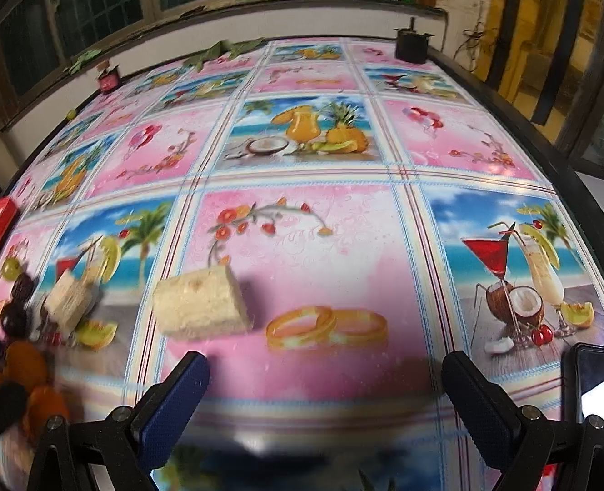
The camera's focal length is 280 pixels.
Determine the distance from the point at column 484, row 361 to the point at column 311, row 65. (in inches) Roughly is fine. Reply in plain English. Answer: It comes to 17 inches.
So how far away from us is the point at column 311, row 65 in this picture? (in inches) Roughly is fine. Reply in plain English. Answer: Looks like 14 inches.
How far back from the lens is the point at column 426, row 211? (in inches) Roughly is fine. Reply in plain English. Answer: It's roughly 6 inches from the lens.
